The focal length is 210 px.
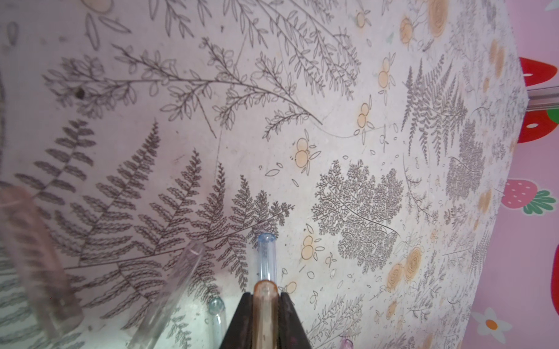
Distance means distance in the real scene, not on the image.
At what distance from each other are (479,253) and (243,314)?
0.539 m

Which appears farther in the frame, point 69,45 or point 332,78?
point 332,78

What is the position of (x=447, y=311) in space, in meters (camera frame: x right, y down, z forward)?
(0.277, 0.212, 0.348)

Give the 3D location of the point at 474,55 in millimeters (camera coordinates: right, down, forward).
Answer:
(219, -125, 251)

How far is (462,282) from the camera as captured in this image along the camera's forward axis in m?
0.375

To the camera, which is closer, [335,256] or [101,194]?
[101,194]

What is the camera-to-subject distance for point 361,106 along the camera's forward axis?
0.148 metres

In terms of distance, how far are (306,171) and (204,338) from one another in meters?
0.099

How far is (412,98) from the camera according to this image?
186 millimetres

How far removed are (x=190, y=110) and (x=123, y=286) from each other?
7.1 centimetres

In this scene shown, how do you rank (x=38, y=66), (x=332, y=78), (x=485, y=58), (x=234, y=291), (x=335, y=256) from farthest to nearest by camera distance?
(x=485, y=58) → (x=335, y=256) → (x=332, y=78) → (x=234, y=291) → (x=38, y=66)

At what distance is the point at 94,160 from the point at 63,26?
0.038m

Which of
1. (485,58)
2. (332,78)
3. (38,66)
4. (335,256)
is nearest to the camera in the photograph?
(38,66)

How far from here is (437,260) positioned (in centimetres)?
28.3

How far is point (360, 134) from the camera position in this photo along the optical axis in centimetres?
15.0

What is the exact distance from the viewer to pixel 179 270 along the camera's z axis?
0.087m

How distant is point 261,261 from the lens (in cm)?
11.4

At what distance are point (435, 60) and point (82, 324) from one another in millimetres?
290

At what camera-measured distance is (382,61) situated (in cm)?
15.4

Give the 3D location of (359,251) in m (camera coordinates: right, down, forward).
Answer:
(0.064, 0.059, 0.170)

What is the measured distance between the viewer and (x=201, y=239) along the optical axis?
0.302 ft

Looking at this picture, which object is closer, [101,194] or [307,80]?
[101,194]

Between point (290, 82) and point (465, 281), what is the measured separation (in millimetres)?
490
